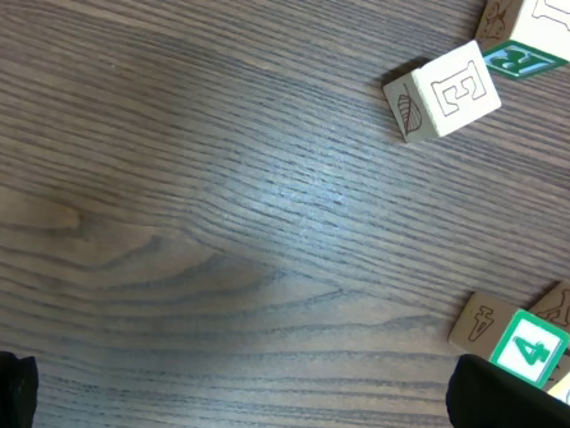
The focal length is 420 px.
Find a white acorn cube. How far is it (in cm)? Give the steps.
Position in the image: (442, 96)
Edges: (427, 64), (459, 128)
Span in pixels = sqrt((459 - 427)^2 + (128 - 64)^2) = 72 px
True span ≈ 3.0 cm
Distance from the camera = focal length * true span / span in pixels = 420 * 3.0 / 72 = 17.5 cm
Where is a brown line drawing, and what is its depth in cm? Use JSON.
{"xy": [485, 320], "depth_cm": 19.7}
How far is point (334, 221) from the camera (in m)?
0.204
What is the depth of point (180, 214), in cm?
19.9
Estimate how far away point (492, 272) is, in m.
0.212
